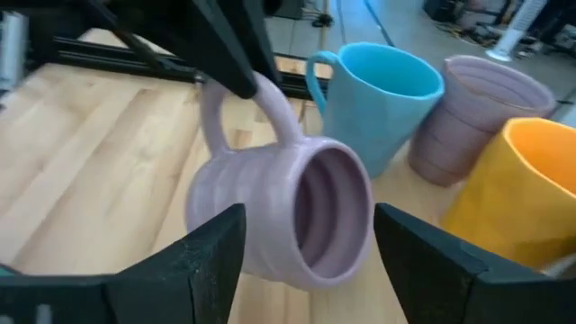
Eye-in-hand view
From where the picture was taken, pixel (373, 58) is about 0.267 meters away.
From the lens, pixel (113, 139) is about 0.467 meters away.
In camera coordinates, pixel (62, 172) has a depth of 0.407 meters.
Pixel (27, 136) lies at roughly 0.442 meters from the camera.
